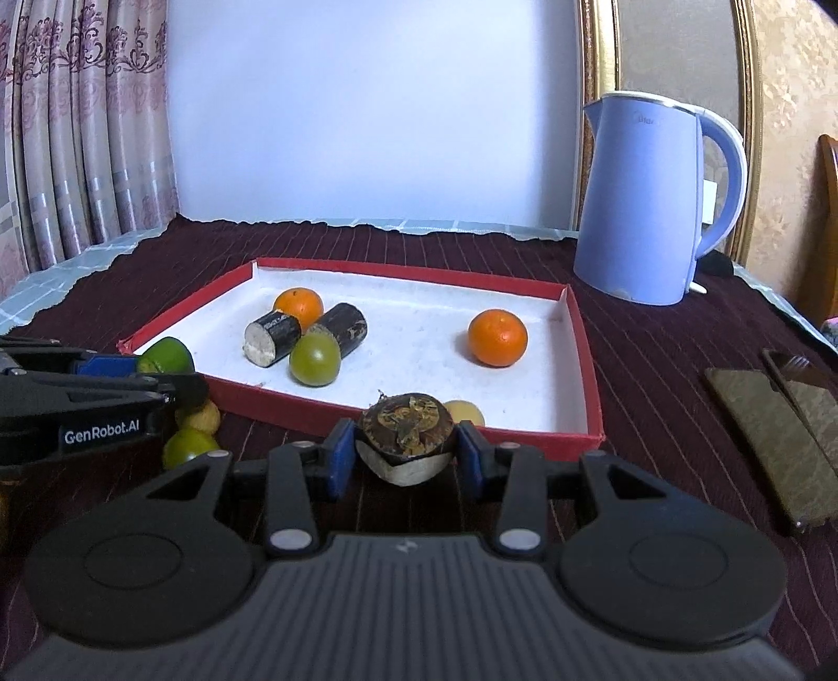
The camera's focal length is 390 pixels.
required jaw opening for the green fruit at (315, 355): 3 cm.
